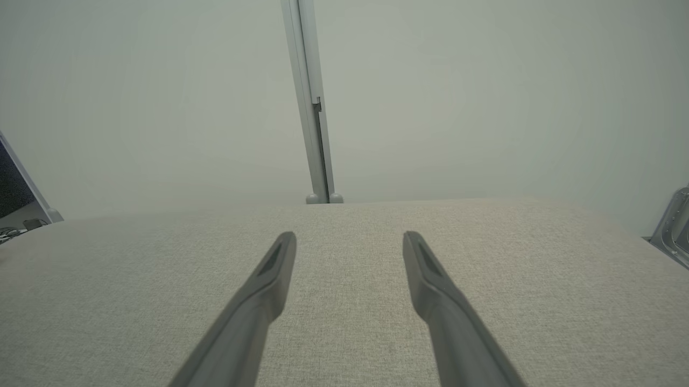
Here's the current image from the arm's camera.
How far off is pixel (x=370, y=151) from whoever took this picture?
72 centimetres.

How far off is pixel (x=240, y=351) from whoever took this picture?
6 centimetres.

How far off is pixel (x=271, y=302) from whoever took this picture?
8 centimetres.

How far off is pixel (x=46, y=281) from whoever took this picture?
32 centimetres.

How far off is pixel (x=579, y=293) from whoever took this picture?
25 centimetres.

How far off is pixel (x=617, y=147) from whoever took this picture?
64 centimetres.

